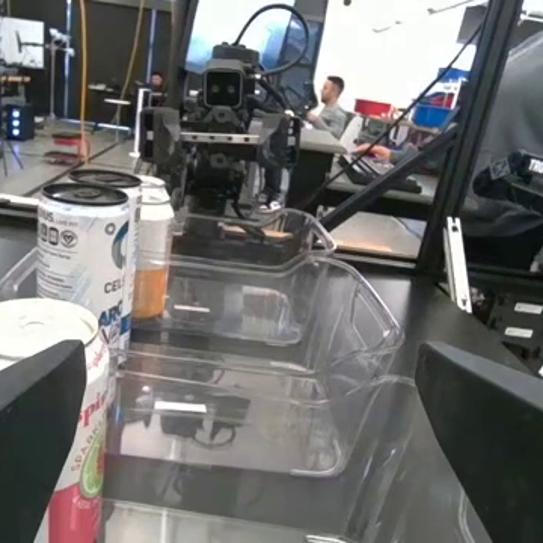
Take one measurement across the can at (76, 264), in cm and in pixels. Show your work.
Real span ~ 5.2 cm
Opposite edges: (38, 263), (123, 267)
Span in the image = sqrt((123 - 38)**2 + (267 - 263)**2) = 85 px
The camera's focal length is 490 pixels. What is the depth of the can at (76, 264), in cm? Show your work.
Depth = focal length * real span / span in the image = 490 * 5.2 / 85 = 30.0 cm
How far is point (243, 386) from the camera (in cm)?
39.5
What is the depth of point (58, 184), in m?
0.31
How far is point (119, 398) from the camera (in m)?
0.36
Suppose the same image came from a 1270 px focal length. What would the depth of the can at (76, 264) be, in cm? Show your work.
Depth = focal length * real span / span in the image = 1270 * 5.2 / 85 = 77.7 cm
